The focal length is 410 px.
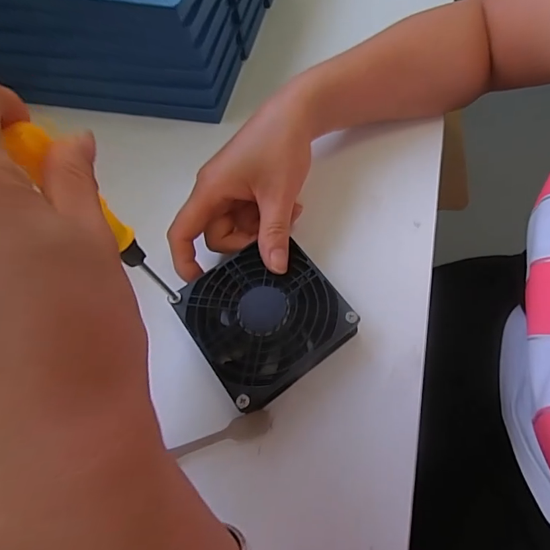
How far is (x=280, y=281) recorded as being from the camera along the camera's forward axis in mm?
284

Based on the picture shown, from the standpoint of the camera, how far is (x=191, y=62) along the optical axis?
1.097 feet

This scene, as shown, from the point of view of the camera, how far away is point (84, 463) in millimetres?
122

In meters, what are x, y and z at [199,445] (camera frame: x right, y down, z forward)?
(-0.041, 0.102, 0.266)

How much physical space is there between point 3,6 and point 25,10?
0.016m

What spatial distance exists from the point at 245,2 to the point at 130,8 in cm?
18.3

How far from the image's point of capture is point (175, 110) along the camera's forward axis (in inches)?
15.34

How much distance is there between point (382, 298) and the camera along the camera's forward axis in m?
0.300

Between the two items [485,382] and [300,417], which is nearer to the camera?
[300,417]

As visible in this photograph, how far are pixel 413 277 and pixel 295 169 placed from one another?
4.72 inches

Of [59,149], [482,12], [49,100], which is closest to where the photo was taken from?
[59,149]

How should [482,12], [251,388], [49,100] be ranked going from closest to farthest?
[251,388] → [482,12] → [49,100]

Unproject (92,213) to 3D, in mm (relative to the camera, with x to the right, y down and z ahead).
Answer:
(-64, -23, 164)

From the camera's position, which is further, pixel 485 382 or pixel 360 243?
pixel 485 382

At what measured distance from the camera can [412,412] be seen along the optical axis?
0.263 m

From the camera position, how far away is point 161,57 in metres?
0.337

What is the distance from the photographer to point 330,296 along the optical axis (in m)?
0.274

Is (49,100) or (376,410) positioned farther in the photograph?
(49,100)

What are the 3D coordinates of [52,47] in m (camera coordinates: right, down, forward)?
(-0.173, -0.183, 0.357)

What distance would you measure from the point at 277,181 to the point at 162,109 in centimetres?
17.6

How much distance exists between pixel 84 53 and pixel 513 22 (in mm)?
349

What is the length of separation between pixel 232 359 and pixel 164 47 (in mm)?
241

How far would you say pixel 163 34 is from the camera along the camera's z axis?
31.4cm
